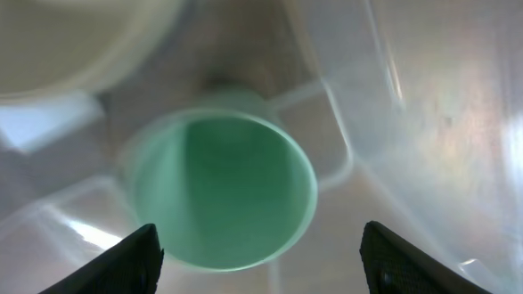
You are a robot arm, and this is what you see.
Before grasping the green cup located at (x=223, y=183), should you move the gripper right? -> No
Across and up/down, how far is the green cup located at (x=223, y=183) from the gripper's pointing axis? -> Left 2.7 cm, down 4.2 cm
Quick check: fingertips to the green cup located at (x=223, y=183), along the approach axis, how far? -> 8.9 cm
